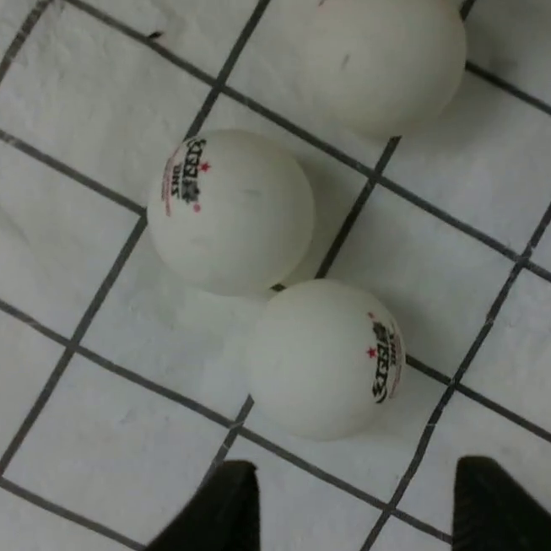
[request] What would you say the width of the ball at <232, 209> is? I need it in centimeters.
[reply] Around 3.6 centimeters.
